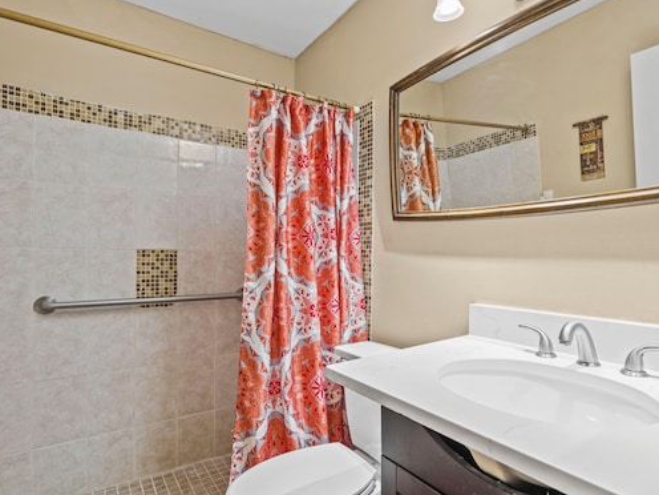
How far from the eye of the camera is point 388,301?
5.52 ft

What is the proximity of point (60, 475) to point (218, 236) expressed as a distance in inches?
51.7

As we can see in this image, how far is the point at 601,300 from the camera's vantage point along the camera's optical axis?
967 mm

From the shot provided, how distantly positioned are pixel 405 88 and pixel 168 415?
1969 millimetres

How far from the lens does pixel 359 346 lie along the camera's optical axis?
1.62m

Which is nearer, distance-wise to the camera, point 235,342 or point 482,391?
point 482,391

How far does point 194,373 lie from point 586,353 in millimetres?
1837

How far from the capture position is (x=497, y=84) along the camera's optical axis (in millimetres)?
1223

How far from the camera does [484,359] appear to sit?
3.27 ft

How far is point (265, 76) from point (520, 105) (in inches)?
67.1

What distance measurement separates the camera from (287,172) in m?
1.60

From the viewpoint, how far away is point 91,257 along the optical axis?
6.01 feet

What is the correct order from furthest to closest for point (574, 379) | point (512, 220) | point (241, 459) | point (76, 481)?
1. point (76, 481)
2. point (241, 459)
3. point (512, 220)
4. point (574, 379)

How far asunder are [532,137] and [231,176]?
1.58 metres

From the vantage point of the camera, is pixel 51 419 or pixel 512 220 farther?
pixel 51 419

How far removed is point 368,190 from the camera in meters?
1.81

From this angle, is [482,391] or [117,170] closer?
[482,391]

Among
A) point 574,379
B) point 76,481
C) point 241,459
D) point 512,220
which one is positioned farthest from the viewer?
point 76,481

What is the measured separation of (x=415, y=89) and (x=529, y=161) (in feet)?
2.00

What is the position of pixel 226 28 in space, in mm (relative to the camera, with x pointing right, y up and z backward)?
(-573, 1228, -2197)

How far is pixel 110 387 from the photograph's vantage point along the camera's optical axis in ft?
6.12

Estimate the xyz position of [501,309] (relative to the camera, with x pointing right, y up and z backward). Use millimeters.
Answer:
(549, -197, -1174)

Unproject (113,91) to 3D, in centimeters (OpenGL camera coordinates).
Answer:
(-106, 77, -195)
